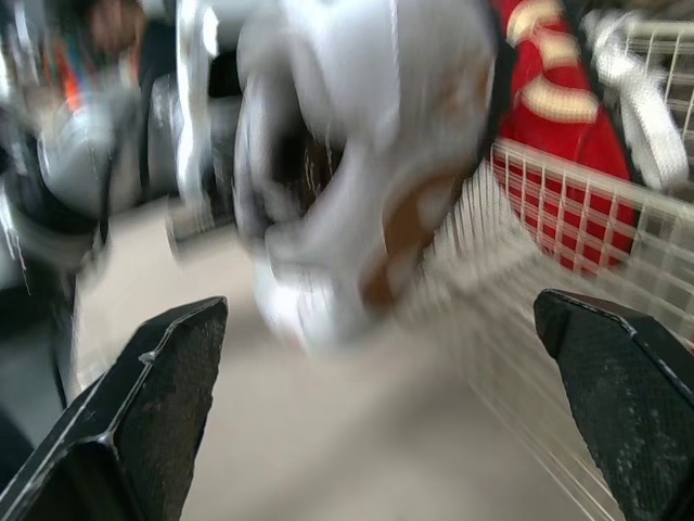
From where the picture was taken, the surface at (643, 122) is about nineteen centimetres away.
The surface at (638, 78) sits nineteen centimetres from the camera.
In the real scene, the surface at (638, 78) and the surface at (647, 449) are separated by nineteen centimetres, point to point.
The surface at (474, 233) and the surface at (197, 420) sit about twenty-eight centimetres from each other.
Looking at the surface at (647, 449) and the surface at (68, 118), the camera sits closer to the surface at (647, 449).
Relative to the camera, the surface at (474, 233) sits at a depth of thirty-three centimetres.
